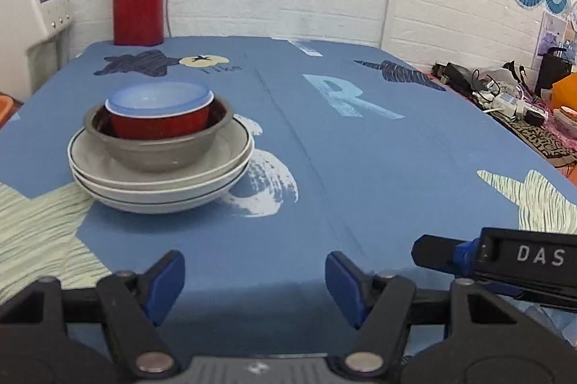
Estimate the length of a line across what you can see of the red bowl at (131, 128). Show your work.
Real size ≈ 8.8 cm
Edges: (112, 127), (207, 119)
Apparent size = √((207 − 112)² + (127 − 119)²) = 95 px
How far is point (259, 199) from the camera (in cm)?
33.9
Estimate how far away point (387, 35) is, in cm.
107.1
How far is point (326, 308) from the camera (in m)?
0.27
